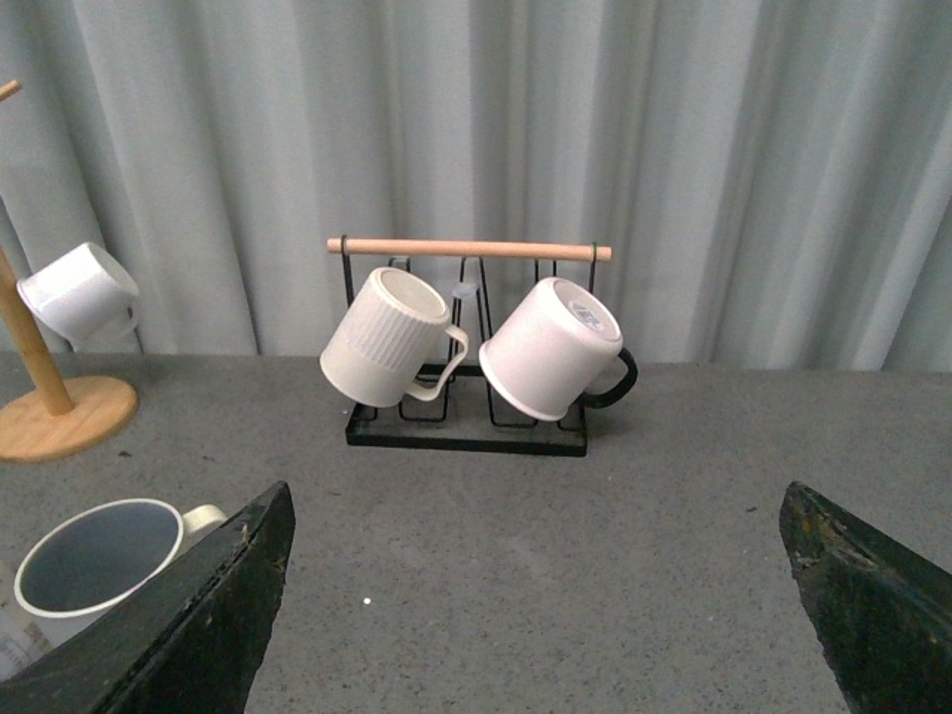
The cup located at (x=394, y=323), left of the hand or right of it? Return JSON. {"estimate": "left"}
